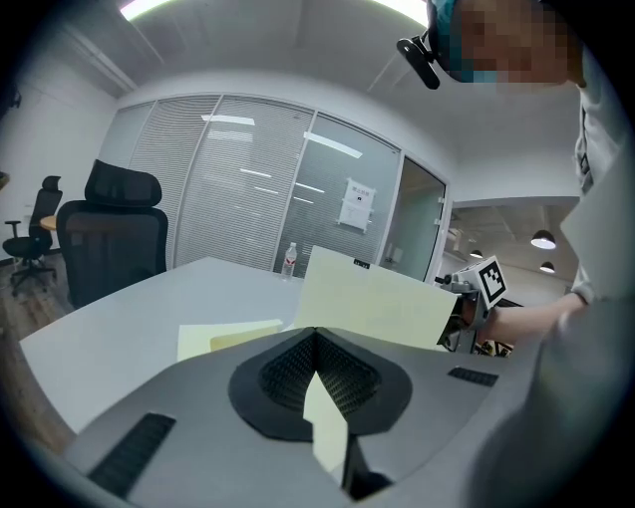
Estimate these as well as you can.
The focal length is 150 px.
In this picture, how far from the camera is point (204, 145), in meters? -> 1.072 meters.
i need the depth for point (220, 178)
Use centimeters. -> 116.7 centimeters.
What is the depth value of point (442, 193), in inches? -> 66.6 inches.
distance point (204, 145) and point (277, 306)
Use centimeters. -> 165.9 centimeters.
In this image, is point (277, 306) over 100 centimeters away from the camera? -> No.
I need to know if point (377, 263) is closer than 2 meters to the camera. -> Yes.
